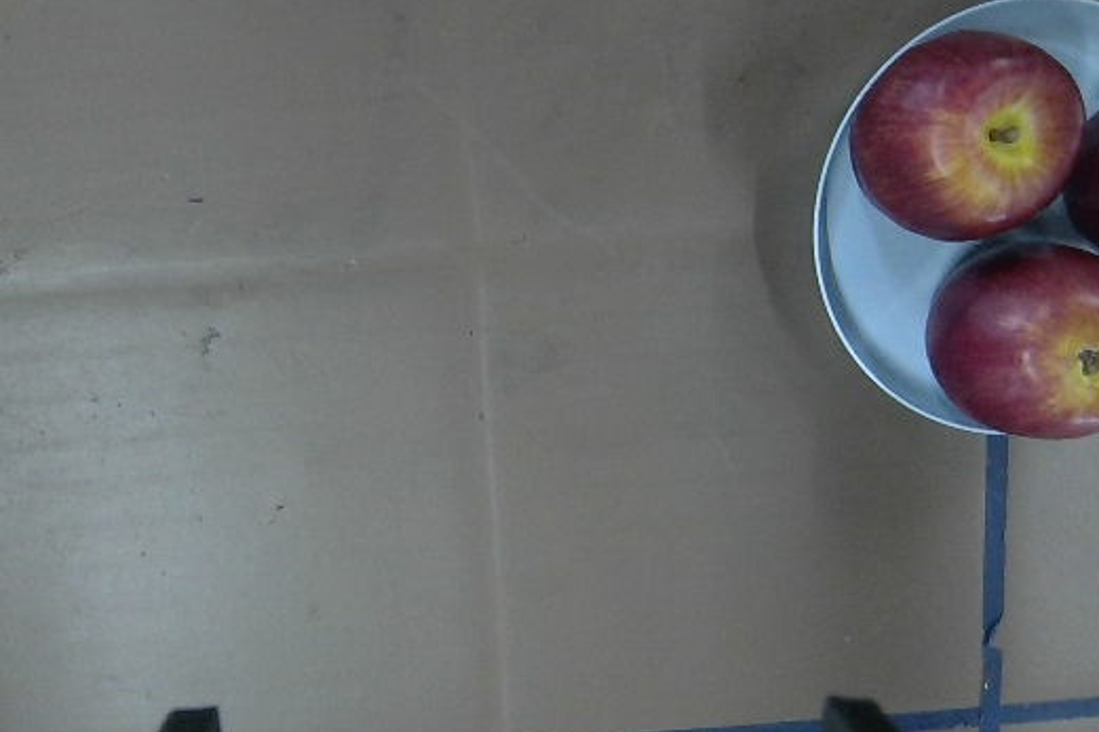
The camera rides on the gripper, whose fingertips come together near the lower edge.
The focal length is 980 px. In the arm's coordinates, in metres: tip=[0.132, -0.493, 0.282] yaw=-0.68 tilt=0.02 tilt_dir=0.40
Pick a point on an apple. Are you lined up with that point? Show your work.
Apple: pixel (967, 131)
Going straight down, the gripper lands at: (465, 443)
Gap right in the picture ≈ 0.183 m
Gap up in the picture ≈ 0.122 m
Picture right, in the arm's axes = (cos(yaw), sin(yaw)) = (cos(-0.68), sin(-0.68)) = (0.778, -0.629)
Picture up, in the arm's axes = (-sin(yaw), cos(yaw)) = (0.629, 0.778)
Move = gap right × picture right + gap up × picture up = 0.183 × (0.778, -0.629) + 0.122 × (0.629, 0.778) = (0.219, -0.020) m
Target = tip + move = (0.132, -0.493) + (0.219, -0.020) = (0.351, -0.513) m
Length of the move = √(0.219² + (-0.020)²) = 0.220 m
Lined up (within 0.02 m)? 0.220 ≥ 0.02, so no
